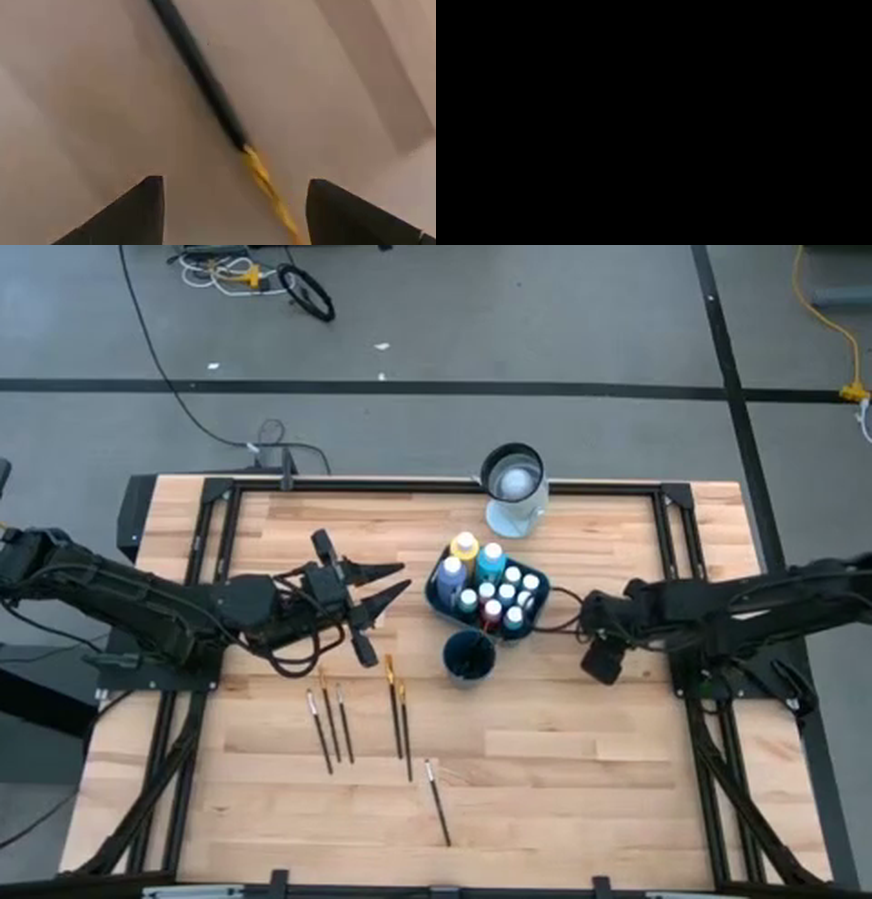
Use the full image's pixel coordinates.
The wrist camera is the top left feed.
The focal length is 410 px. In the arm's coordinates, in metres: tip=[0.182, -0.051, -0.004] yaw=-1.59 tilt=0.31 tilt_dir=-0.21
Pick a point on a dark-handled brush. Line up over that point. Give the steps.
Dark-handled brush: at (184, 39)
Going straight down, the gripper lands at: (239, 217)
Offset right in the image ~ -0.016 m
Offset up in the image ~ 0.048 m
Image right, in the arm's axes = (cos(yaw), sin(yaw)) = (cos(-1.59), sin(-1.59)) = (-0.019, -1.000)
Image up, in the arm's axes = (-sin(yaw), cos(yaw)) = (1.000, -0.019)
Move = offset right * image right + offset up * image up = -0.016 * (-0.019, -1.000) + 0.048 * (1.000, -0.019) = (0.048, 0.015) m
Target = tip + move = (0.182, -0.051) + (0.048, 0.015) = (0.230, -0.036) m
Distance to move = sqrt(0.048**2 + 0.015**2) = 0.050 m
Lined up before moving (within 0.02 m)? 0.050 >= 0.02, so no
